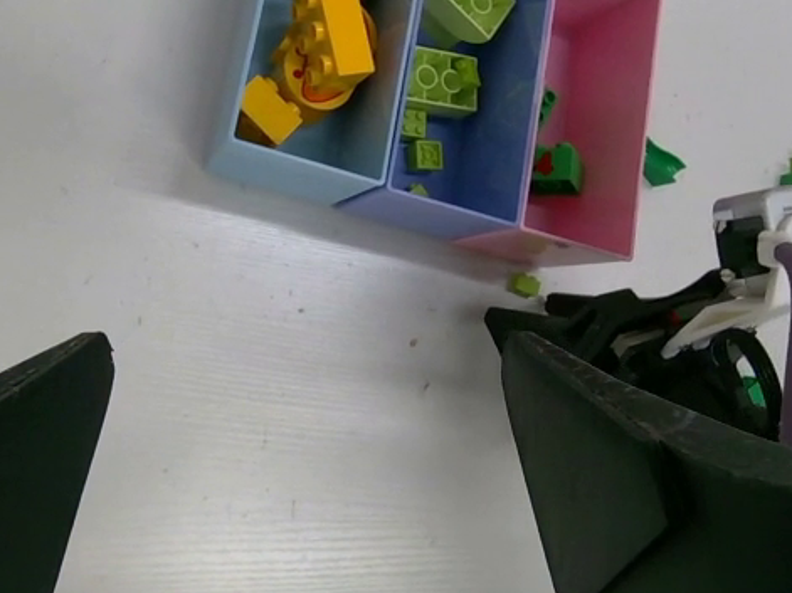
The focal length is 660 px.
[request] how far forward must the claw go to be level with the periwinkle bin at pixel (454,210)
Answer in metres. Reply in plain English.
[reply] 0.142 m from the fingertips.
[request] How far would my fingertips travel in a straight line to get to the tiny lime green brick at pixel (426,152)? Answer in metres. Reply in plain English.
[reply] About 0.250 m straight-line.
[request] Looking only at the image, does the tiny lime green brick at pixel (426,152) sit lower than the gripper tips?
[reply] No.
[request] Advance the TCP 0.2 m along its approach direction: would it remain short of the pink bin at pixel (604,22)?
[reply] yes
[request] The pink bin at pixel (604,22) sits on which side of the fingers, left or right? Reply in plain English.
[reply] Right, I think.
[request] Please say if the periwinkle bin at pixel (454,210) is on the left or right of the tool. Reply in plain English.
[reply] That's right.
